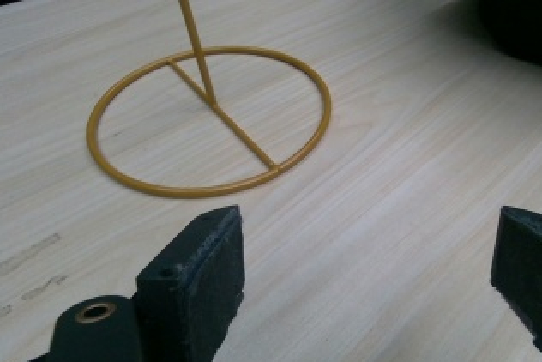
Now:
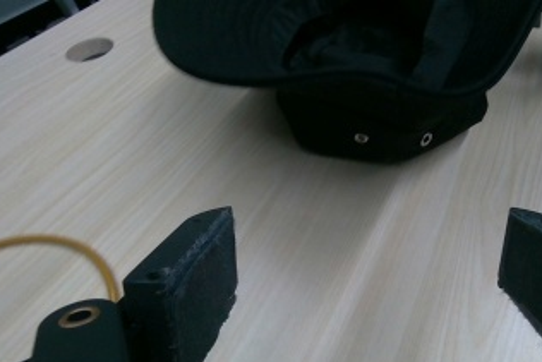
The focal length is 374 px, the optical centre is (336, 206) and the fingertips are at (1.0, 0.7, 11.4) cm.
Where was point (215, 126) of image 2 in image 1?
[411, 21]
